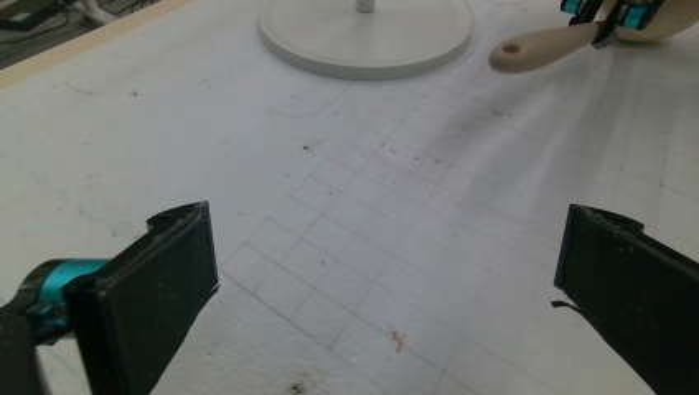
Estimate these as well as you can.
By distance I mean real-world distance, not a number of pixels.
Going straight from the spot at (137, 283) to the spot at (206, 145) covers 202 mm.
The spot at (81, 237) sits 197 mm from the camera.
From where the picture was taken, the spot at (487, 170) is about 233 mm away.
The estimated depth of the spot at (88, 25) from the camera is 1672 mm.
